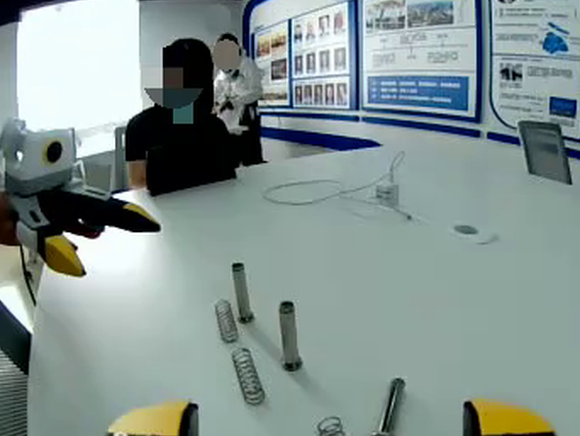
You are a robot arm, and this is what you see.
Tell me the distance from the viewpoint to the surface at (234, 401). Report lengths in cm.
23.3 cm.

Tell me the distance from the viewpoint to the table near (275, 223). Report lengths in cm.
57.8 cm.

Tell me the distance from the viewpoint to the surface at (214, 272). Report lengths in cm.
42.9 cm.

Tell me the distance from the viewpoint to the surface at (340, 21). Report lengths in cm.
296.0 cm.

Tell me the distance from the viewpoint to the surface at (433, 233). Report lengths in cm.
50.1 cm.

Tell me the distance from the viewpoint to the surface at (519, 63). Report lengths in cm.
168.3 cm.

